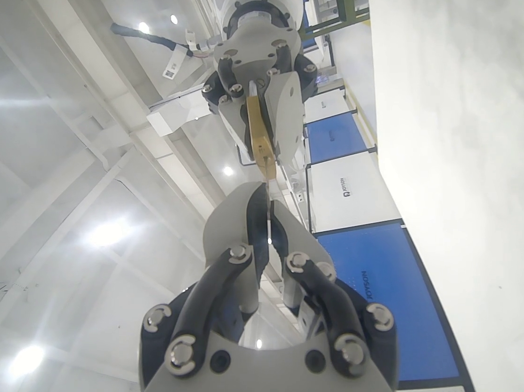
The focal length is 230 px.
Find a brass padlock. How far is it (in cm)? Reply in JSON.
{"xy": [258, 135], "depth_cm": 13.1}
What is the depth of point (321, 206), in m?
3.053
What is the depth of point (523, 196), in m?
0.182
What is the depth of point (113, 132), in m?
3.210
